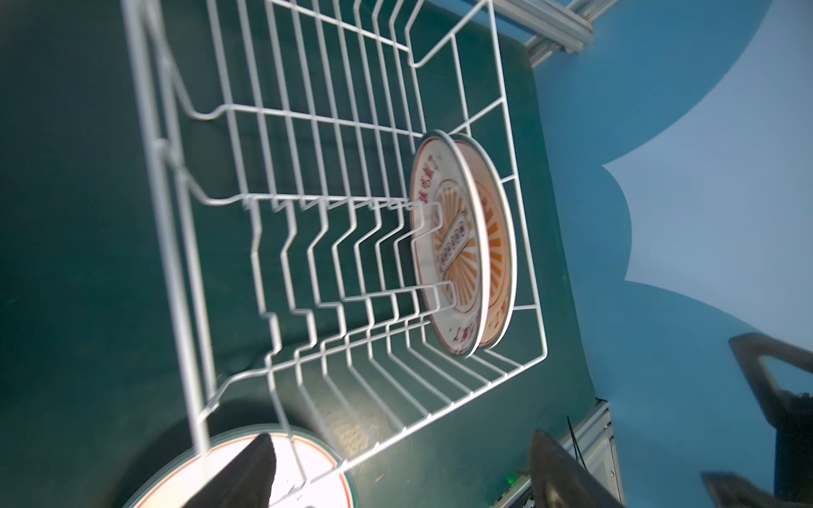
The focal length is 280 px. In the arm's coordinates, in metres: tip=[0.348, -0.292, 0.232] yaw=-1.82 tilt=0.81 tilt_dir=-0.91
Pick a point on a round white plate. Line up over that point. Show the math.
Round white plate: at (450, 252)
Spot straight below the gripper: (276, 369)
Offset right in the image ~ 0.144 m
Offset up in the image ~ 0.106 m
Image right, in the arm's axes = (cos(yaw), sin(yaw)) = (cos(-1.82), sin(-1.82)) = (-0.247, -0.969)
Image up, in the arm's axes = (-sin(yaw), cos(yaw)) = (0.969, -0.247)
Move = offset right * image right + offset up * image up = 0.144 * (-0.247, -0.969) + 0.106 * (0.969, -0.247) = (0.067, -0.166) m
Goal = tip + move = (0.348, -0.292) + (0.067, -0.166) = (0.415, -0.458) m
Length of the move = sqrt(0.067**2 + (-0.166)**2) = 0.179 m
Lined up before moving (within 0.02 m)? 0.179 >= 0.02, so no
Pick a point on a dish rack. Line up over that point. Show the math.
Dish rack: at (337, 129)
Spot straight below the gripper: (276, 369)
Offset right in the image ~ 0.044 m
Offset up in the image ~ 0.236 m
Image right, in the arm's axes = (cos(yaw), sin(yaw)) = (cos(-1.82), sin(-1.82)) = (-0.247, -0.969)
Image up, in the arm's axes = (-sin(yaw), cos(yaw)) = (0.969, -0.247)
Move = offset right * image right + offset up * image up = 0.044 * (-0.247, -0.969) + 0.236 * (0.969, -0.247) = (0.218, -0.101) m
Goal = tip + move = (0.348, -0.292) + (0.218, -0.101) = (0.566, -0.393) m
Length of the move = sqrt(0.218**2 + (-0.101)**2) = 0.240 m
Lined up before moving (within 0.02 m)? 0.240 >= 0.02, so no
